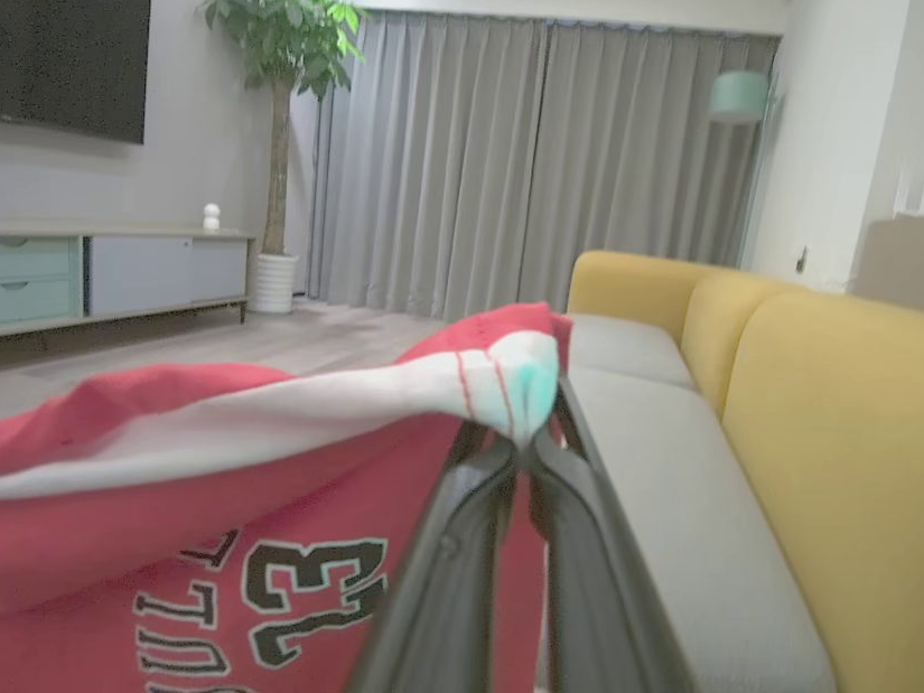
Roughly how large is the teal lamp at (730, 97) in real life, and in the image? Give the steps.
Real span ≈ 27.4 cm
Edges: (710, 97), (767, 97)
Span in pixels = 767 - 710 = 57 px
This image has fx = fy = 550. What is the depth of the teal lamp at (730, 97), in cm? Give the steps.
Distance from the camera = focal length × real span / span in pixels = 550 × 27.4 / 57 = 264.4 cm
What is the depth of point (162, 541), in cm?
10.9
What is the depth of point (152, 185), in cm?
263.4
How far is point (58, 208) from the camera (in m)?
2.223
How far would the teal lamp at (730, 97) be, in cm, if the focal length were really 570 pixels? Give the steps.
Distance from the camera = focal length × real span / span in pixels = 570 × 27.4 / 57 = 274.0 cm
